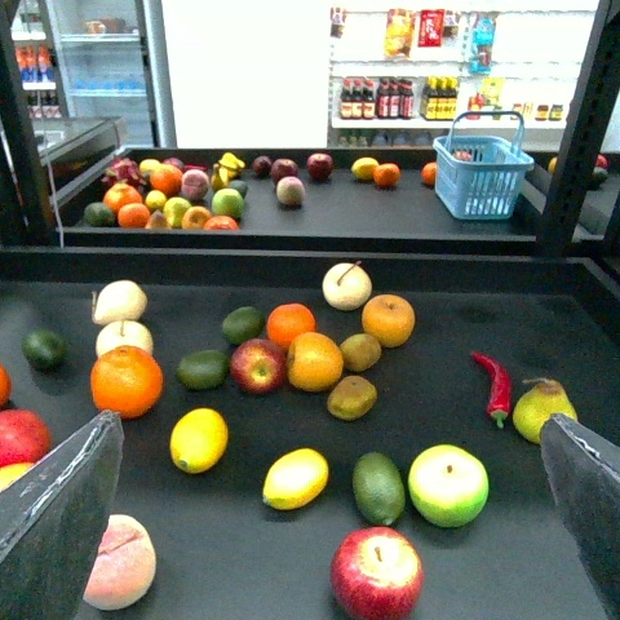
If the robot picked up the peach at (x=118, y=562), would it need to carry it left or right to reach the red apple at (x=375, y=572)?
right

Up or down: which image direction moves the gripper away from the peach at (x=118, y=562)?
up

